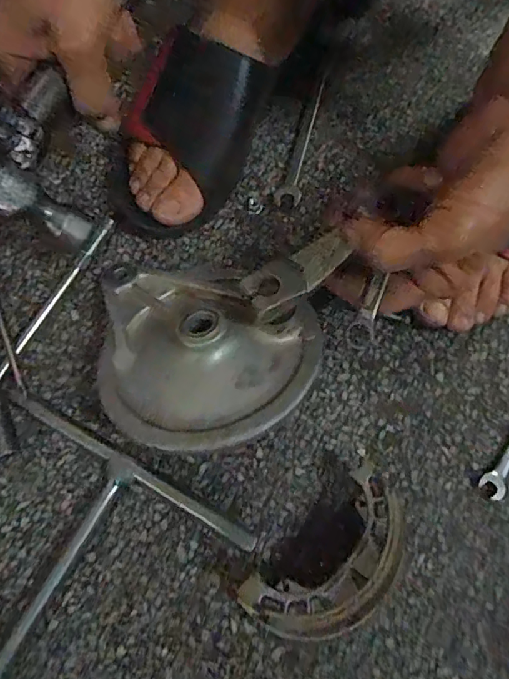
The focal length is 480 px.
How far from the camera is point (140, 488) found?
0.302 metres

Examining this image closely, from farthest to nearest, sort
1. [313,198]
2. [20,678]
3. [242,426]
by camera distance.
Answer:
[313,198] → [20,678] → [242,426]

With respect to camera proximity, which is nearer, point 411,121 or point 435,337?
point 435,337

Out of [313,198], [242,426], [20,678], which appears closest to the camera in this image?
[242,426]

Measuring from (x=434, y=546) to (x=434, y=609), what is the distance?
34 mm

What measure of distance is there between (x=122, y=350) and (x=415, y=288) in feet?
0.571

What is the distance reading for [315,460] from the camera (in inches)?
12.06

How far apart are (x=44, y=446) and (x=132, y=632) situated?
124 mm

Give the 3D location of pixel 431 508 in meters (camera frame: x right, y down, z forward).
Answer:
(0.111, 0.105, 0.297)

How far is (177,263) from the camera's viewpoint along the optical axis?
0.349 metres

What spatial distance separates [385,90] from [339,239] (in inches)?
8.62

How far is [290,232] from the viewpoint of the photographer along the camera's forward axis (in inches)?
13.91

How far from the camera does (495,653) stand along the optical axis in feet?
0.898

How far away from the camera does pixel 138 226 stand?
359mm

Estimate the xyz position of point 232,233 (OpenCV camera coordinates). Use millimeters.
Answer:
(-17, -79, 357)

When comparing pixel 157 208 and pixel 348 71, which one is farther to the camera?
pixel 348 71

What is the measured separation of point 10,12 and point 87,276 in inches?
6.24

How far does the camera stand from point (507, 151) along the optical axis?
213 millimetres

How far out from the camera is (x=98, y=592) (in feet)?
0.941

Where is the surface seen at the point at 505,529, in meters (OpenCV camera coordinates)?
(0.154, 0.117, 0.291)

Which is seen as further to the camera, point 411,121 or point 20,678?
point 411,121

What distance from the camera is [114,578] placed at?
289mm

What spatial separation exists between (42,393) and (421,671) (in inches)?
11.32
